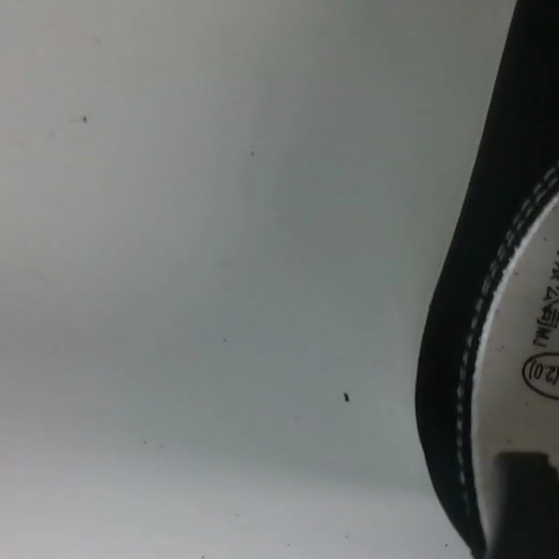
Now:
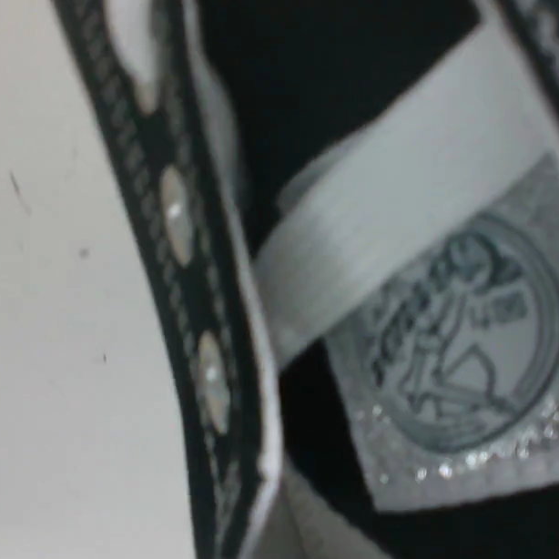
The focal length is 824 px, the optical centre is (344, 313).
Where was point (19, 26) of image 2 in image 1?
out of view
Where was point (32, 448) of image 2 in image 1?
out of view
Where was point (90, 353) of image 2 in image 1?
[65, 108]
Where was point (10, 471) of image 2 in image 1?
out of view
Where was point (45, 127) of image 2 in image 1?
out of view
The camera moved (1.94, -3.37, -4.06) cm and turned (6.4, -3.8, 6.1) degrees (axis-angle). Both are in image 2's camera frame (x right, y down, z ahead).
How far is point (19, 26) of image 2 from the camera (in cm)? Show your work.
Match in image 1: out of view, so can't triangulate
Depth ≈ 25.0 cm
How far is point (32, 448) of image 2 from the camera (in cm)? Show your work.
Match in image 1: out of view, so can't triangulate
Depth ≈ 26.5 cm
